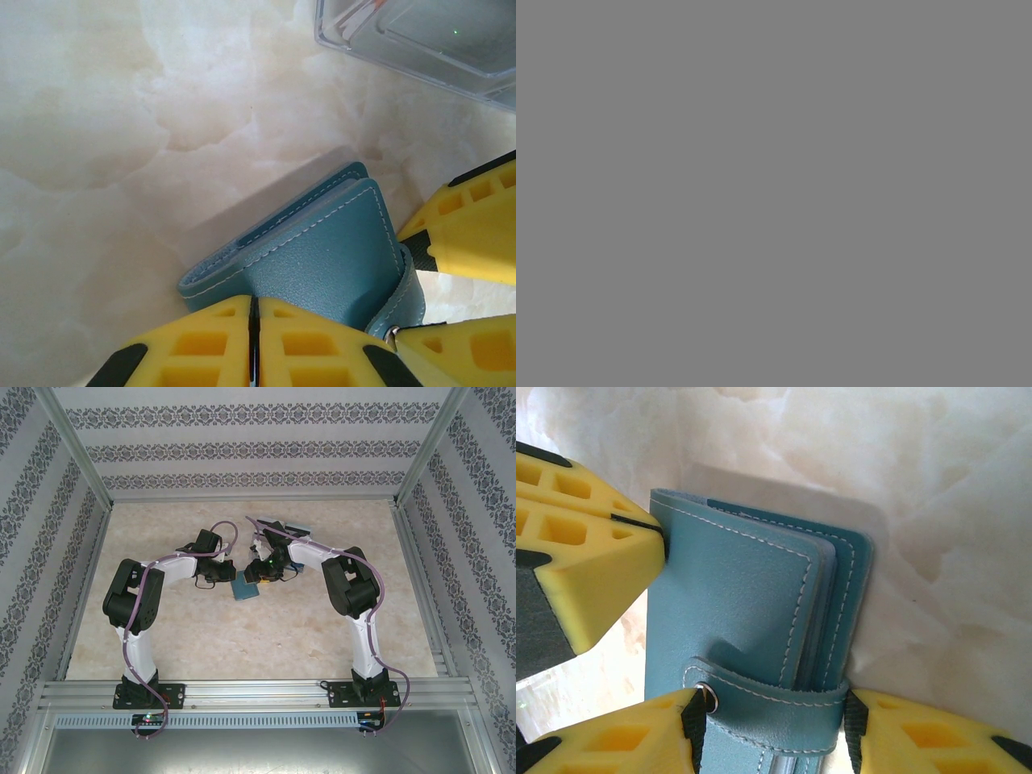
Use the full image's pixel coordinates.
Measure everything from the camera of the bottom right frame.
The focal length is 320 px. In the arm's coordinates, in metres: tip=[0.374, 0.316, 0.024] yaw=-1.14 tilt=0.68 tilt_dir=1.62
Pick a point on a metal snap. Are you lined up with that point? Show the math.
Metal snap: pixel (706, 692)
Spot straight below the gripper: (776, 703)
Offset right in the picture ≈ -0.016 m
Offset up in the picture ≈ 0.004 m
Picture right, in the arm's axes = (cos(yaw), sin(yaw)) = (cos(-1.14), sin(-1.14)) = (0.418, -0.909)
Picture up, in the arm's axes = (-sin(yaw), cos(yaw)) = (0.909, 0.418)
Move = offset right · picture right + offset up · picture up = -0.016 · (0.418, -0.909) + 0.004 · (0.909, 0.418) = (-0.003, 0.016) m
New position = tip + move = (0.374, 0.316) + (-0.003, 0.016) = (0.371, 0.332) m
Length of the move = √((-0.003)² + 0.016²) = 0.016 m
Lined up (within 0.02 m)? 0.016 < 0.02, so yes
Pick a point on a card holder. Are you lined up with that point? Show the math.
Card holder: pixel (743, 604)
Spot straight below the gripper: (776, 703)
Offset right in the picture ≈ -0.007 m
Offset up in the picture ≈ 0.031 m
Picture right, in the arm's axes = (cos(yaw), sin(yaw)) = (cos(-1.14), sin(-1.14)) = (0.418, -0.909)
Picture up, in the arm's axes = (-sin(yaw), cos(yaw)) = (0.909, 0.418)
Move = offset right · picture right + offset up · picture up = -0.007 · (0.418, -0.909) + 0.031 · (0.909, 0.418) = (0.025, 0.019) m
New position = tip + move = (0.374, 0.316) + (0.025, 0.019) = (0.399, 0.335) m
Length of the move = √(0.025² + 0.019²) = 0.031 m
Lined up (within 0.02 m)? 0.031 ≥ 0.02, so no
